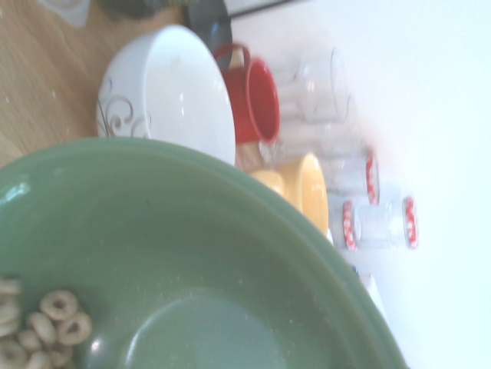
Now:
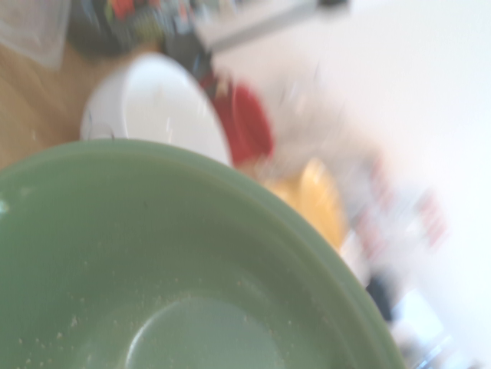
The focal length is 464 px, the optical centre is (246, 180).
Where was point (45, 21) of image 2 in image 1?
out of view
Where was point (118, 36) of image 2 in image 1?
out of view
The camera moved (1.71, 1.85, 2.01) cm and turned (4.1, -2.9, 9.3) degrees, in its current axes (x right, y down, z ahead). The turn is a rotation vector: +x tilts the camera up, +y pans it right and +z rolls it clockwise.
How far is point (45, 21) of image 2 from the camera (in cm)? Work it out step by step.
Same point in image 1: out of view, so can't triangulate
Depth by eye ~ 33.7 cm
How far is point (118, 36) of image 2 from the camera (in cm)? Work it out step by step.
Same point in image 1: out of view, so can't triangulate
Depth by eye ~ 36.5 cm
